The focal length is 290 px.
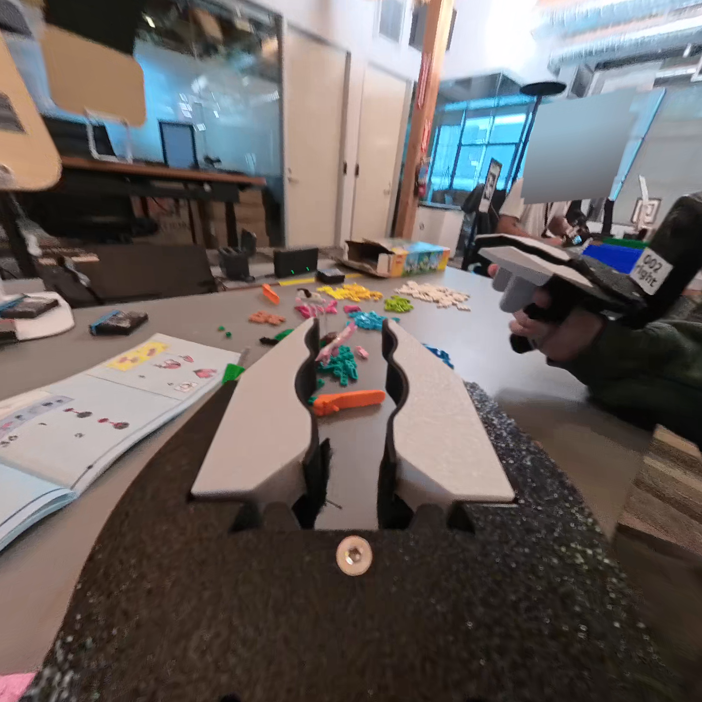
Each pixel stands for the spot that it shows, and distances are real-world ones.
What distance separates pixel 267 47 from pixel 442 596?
475.4 centimetres

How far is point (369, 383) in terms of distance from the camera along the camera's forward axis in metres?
0.329

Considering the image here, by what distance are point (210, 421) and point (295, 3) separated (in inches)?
193.14

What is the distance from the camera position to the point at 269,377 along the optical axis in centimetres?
9.6

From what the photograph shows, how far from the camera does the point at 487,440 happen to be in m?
0.075

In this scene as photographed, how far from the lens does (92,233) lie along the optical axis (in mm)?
1856

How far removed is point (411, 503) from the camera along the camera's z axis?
0.075 m

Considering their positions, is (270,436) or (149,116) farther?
(149,116)

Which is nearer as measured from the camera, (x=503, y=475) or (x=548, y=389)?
(x=503, y=475)

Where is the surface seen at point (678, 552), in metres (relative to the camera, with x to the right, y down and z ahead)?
(0.300, 0.185, 0.270)

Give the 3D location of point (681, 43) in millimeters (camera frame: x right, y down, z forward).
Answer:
(3839, -3576, 3423)

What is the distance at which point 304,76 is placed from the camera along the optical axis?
3.562m

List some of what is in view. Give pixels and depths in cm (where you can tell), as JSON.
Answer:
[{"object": "open instruction booklet", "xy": [95, 399], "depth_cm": 25.5}, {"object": "green build", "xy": [231, 372]}, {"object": "grey table", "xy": [494, 364], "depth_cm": 39.7}]

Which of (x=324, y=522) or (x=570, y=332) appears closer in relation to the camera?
(x=324, y=522)

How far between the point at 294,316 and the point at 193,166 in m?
2.266

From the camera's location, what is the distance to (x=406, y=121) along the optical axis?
4729 mm

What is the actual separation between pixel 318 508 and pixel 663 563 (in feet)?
1.011

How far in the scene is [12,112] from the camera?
35.4 centimetres
